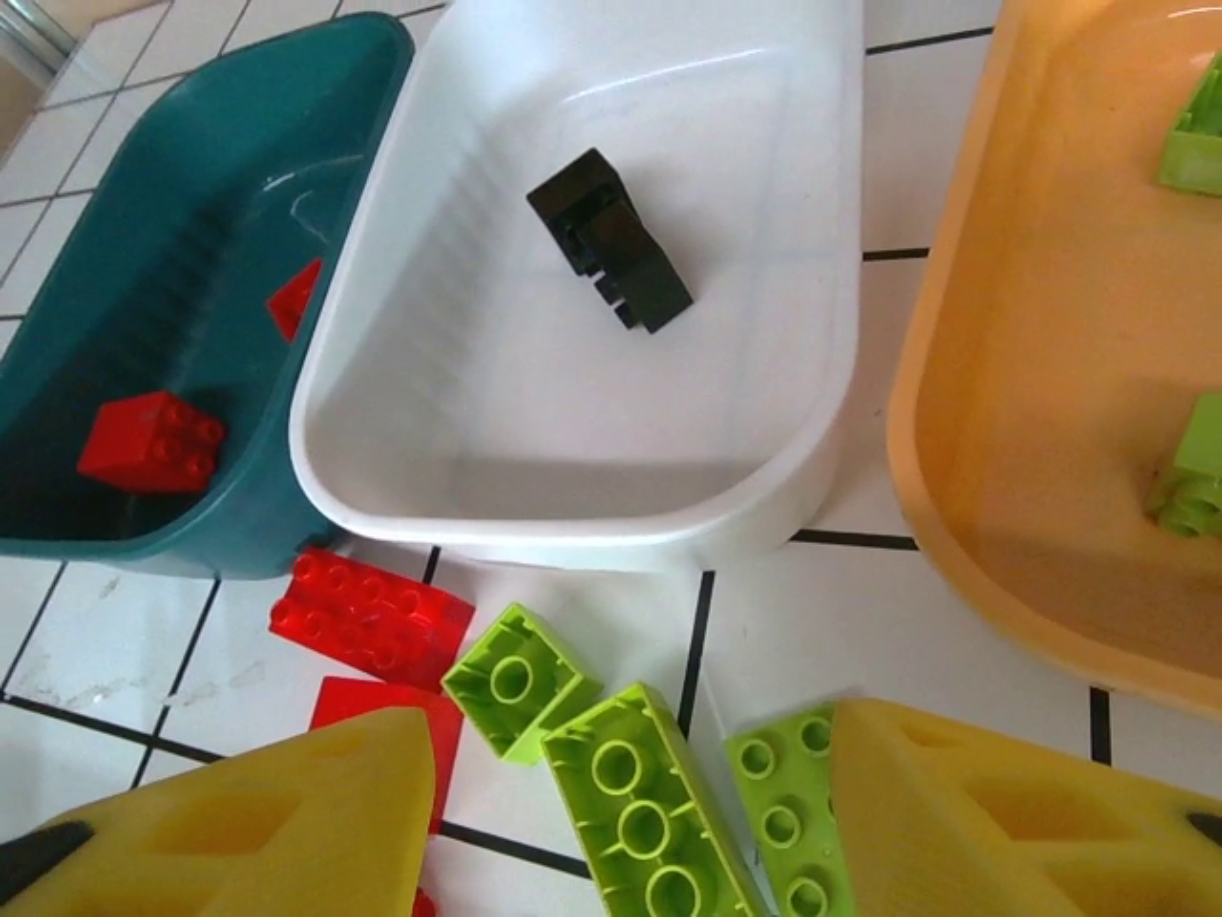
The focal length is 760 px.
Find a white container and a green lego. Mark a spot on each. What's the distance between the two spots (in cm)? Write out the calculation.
White container: at (482, 411), depth ≈ 28.1 cm
Green lego: at (655, 839), depth ≈ 18.3 cm
Difference across the image ≈ 12.6 cm
Depth difference = 28.1 - 18.3 = 9.8 cm
Distance = sqrt(difference across the image^2 + depth difference^2) = sqrt(12.6^2 + 9.8^2) = 16.0 cm
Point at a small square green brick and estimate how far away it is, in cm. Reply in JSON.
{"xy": [783, 759], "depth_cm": 18.6}
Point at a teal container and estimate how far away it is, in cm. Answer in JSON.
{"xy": [235, 182], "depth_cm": 38.4}
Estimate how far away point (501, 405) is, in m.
0.279
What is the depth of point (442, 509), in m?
0.263
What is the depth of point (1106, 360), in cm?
20.5
